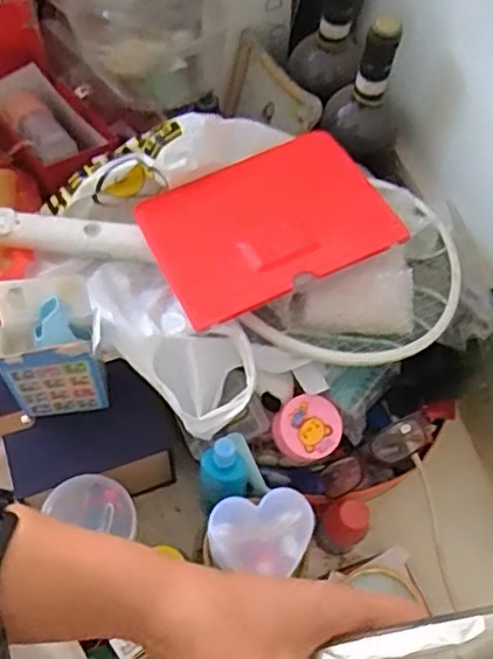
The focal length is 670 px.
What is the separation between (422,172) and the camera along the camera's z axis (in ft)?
2.52

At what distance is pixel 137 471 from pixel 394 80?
0.51m

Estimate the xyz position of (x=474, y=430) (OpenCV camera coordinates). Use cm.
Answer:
(25.7, 11.5, 76.3)

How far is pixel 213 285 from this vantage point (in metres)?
0.60

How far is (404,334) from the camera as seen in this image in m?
0.63

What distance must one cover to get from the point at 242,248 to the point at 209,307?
7.1 centimetres

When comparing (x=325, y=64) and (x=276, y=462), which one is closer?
(x=276, y=462)

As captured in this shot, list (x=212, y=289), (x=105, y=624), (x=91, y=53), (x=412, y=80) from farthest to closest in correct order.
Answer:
(x=412, y=80)
(x=91, y=53)
(x=212, y=289)
(x=105, y=624)

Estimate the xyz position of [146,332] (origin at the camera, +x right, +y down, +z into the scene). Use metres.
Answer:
(-0.087, 0.003, 0.575)

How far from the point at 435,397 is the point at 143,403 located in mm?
298

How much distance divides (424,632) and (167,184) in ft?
1.57

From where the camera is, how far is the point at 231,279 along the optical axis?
600mm

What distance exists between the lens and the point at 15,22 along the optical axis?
0.72 meters

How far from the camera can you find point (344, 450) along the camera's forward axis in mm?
658

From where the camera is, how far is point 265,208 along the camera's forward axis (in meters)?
0.64

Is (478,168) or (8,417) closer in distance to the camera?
(8,417)

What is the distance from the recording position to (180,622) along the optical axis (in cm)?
29.4

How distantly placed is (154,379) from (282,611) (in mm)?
295

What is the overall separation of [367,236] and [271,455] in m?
0.24

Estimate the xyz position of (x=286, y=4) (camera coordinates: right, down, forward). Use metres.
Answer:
(0.046, -0.375, 0.786)

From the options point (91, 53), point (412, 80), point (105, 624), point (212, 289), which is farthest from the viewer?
point (412, 80)

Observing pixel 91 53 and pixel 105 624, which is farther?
pixel 91 53

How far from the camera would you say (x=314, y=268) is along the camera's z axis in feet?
1.97
